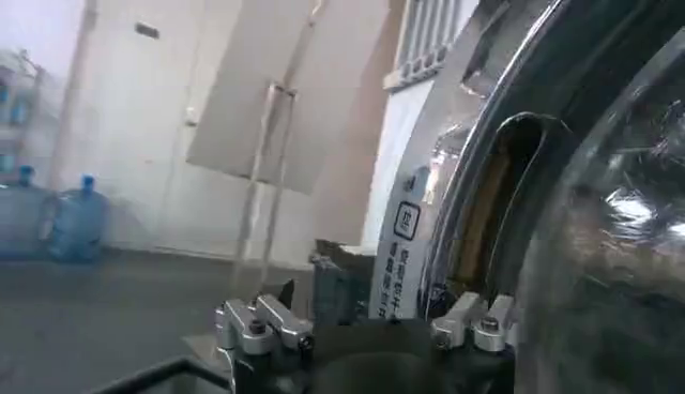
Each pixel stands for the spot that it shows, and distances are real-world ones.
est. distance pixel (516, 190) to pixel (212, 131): 1.2 m
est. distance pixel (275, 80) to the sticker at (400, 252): 1.2 m
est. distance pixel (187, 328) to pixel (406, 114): 1.5 m
